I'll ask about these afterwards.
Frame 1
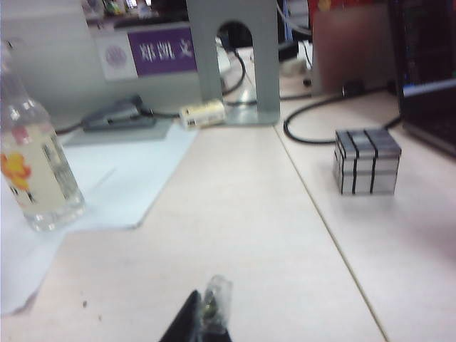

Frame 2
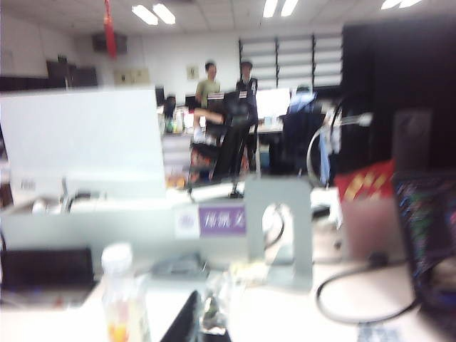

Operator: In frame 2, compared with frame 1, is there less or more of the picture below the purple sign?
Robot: Less
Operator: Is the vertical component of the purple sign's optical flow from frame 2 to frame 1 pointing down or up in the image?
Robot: Up
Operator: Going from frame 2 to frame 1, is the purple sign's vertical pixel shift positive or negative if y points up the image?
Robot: Positive
